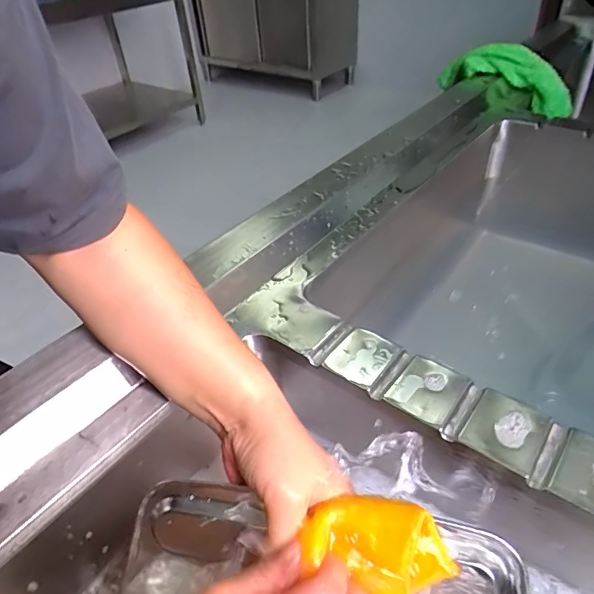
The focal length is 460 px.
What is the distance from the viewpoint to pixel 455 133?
2.142ft

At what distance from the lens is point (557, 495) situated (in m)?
0.261

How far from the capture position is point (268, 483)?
10.47 inches

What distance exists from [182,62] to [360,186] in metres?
2.417

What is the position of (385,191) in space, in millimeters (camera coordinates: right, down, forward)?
(105, -124, 540)

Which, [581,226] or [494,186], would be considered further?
[494,186]

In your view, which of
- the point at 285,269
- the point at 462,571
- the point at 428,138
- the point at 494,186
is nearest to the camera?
the point at 462,571

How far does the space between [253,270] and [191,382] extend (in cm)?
14.9

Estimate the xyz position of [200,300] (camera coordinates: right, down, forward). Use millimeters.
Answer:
(-68, 2, 323)

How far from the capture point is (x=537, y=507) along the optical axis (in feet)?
0.914

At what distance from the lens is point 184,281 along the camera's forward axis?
1.066 feet

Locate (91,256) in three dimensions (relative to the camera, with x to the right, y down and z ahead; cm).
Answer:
(-13.8, -2.7, 30.7)

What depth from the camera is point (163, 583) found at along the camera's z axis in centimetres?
29.2

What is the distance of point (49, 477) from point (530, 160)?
74.4cm

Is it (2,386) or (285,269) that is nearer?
(2,386)

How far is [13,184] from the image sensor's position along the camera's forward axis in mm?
248

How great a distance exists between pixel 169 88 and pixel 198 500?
2.741 meters

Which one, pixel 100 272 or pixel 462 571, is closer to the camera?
pixel 462 571

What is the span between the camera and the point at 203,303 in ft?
1.060

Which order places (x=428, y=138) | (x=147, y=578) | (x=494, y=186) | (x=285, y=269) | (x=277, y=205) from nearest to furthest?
(x=147, y=578) → (x=285, y=269) → (x=277, y=205) → (x=428, y=138) → (x=494, y=186)

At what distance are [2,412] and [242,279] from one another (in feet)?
0.674

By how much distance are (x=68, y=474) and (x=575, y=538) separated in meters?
0.312

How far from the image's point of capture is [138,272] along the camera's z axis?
1.015 ft
